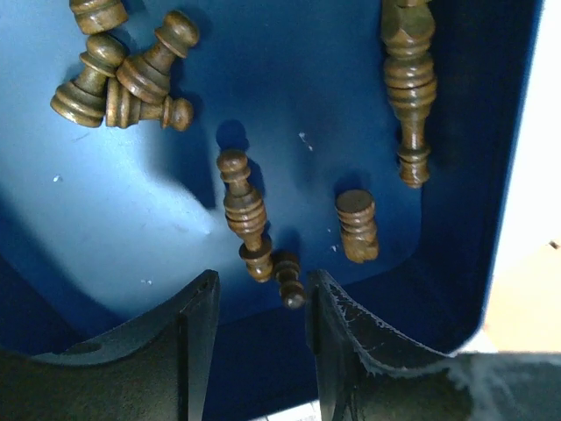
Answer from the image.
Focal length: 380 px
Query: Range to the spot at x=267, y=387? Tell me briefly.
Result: The camera is 17.2 centimetres from the spot at x=267, y=387.
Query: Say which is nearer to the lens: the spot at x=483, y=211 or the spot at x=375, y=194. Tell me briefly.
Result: That's the spot at x=483, y=211.
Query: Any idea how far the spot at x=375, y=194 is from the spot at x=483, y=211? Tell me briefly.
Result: It's about 5.4 centimetres.
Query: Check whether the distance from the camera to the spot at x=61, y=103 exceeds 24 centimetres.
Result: No
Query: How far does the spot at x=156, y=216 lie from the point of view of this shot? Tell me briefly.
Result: 15.9 centimetres.
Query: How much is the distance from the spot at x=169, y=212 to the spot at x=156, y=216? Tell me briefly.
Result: Roughly 0.6 centimetres.
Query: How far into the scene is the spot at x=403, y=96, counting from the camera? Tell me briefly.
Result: About 13.3 centimetres from the camera.
